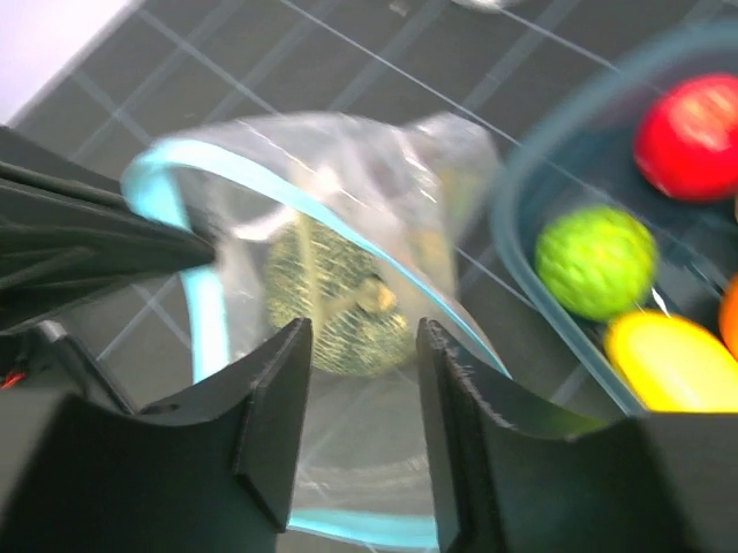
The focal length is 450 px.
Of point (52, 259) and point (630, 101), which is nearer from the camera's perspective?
point (52, 259)

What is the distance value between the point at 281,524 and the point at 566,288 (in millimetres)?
256

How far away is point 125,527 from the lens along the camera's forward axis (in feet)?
0.141

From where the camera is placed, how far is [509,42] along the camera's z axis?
0.421m

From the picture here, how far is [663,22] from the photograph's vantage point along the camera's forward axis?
39.5cm

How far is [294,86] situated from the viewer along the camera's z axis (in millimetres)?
459

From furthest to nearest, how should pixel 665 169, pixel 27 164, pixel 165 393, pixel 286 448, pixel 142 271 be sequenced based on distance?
pixel 165 393
pixel 665 169
pixel 142 271
pixel 27 164
pixel 286 448

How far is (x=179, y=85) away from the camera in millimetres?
493

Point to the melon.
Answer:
(329, 294)

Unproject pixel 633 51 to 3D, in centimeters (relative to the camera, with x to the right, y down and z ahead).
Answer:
(23.2, -19.8, 39.3)

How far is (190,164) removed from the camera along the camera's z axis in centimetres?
12.9

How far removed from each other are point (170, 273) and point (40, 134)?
0.508 meters

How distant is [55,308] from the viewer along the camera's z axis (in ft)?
0.498

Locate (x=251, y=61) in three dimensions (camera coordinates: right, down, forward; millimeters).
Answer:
(-127, -230, 481)

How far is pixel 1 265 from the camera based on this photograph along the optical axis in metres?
0.128

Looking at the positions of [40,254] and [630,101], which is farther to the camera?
[630,101]

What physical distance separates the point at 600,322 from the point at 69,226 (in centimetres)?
33.3

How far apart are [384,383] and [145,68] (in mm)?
446
